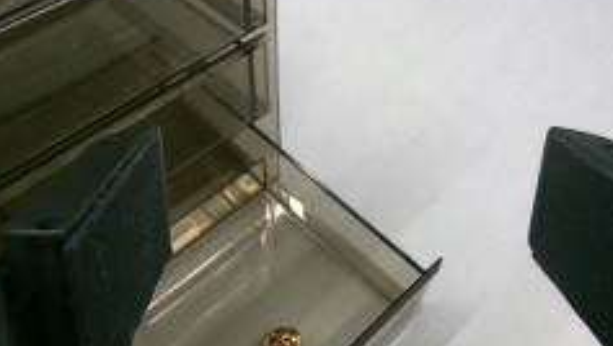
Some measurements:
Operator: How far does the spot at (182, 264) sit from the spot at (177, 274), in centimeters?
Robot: 0.4 centimeters
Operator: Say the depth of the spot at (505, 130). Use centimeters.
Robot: 22.7 centimeters
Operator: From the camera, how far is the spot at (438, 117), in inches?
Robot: 9.1 inches
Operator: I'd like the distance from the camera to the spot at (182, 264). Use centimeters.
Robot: 18.6 centimeters
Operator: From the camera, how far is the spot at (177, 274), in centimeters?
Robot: 18.4 centimeters
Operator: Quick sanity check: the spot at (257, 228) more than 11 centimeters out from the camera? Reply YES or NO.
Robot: YES
